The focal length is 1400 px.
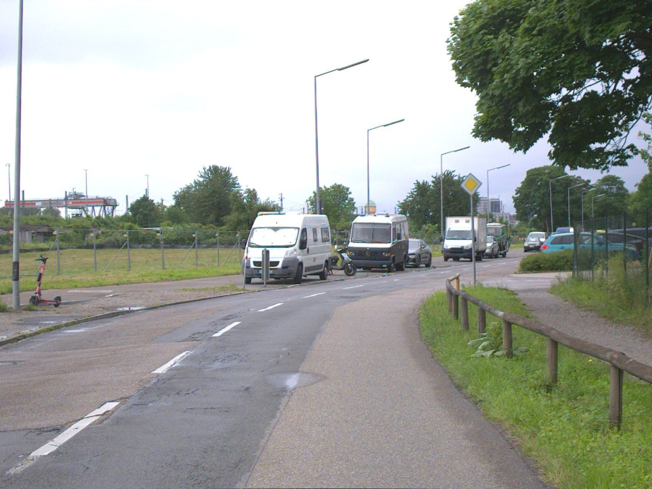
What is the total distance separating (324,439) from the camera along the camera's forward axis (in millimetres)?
10111

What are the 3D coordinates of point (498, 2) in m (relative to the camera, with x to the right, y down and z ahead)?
(3.07, -4.27, 24.81)

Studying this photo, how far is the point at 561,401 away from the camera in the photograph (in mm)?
11760

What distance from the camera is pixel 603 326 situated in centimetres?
2237

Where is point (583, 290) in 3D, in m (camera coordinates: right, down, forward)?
(6.18, 1.09, 33.52)

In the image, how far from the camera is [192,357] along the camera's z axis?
17.7 meters

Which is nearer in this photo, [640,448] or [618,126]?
[640,448]

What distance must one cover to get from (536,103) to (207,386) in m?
11.4

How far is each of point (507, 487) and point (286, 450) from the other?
188 cm

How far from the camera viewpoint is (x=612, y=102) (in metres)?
23.3

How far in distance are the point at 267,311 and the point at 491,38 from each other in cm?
729

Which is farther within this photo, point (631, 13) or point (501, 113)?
point (501, 113)

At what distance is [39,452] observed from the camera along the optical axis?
9873 millimetres

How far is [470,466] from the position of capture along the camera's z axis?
352 inches

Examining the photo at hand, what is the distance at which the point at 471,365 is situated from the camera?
49.7ft

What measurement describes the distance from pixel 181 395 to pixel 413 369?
3.53 m

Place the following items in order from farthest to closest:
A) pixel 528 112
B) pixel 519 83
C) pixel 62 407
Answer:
1. pixel 528 112
2. pixel 519 83
3. pixel 62 407

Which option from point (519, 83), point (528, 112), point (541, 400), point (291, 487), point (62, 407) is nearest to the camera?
point (291, 487)

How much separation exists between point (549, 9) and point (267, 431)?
1498cm

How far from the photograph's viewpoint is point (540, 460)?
9.26 m

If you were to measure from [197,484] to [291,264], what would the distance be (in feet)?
130

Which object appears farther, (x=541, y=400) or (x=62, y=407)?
(x=62, y=407)

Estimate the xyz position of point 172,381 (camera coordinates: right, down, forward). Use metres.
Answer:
(-1.61, 1.43, 14.69)
